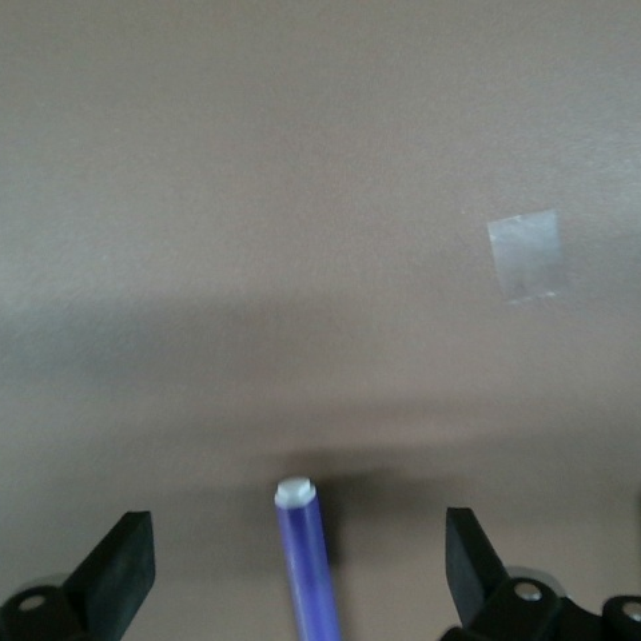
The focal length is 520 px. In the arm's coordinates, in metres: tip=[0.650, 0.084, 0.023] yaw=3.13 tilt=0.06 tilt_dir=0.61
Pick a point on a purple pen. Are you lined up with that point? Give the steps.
Purple pen: at (295, 500)
Going straight down, the gripper lands at: (310, 482)
Error right in the picture: about -0.006 m
Error up in the picture: about -0.005 m
Picture right, in the arm's axes = (cos(yaw), sin(yaw)) = (cos(3.13), sin(3.13)) = (-1.000, 0.012)
Picture up, in the arm's axes = (-sin(yaw), cos(yaw)) = (-0.012, -1.000)
Move = error right * picture right + error up * picture up = -0.006 * (-1.000, 0.012) + (-0.005) * (-0.012, -1.000) = (0.006, 0.005) m
Goal = tip + move = (0.650, 0.084) + (0.006, 0.005) = (0.656, 0.089) m
Length of the move = sqrt(0.006^2 + 0.005^2) = 0.008 m
Lined up (within 0.02 m)? 0.008 < 0.02, so yes
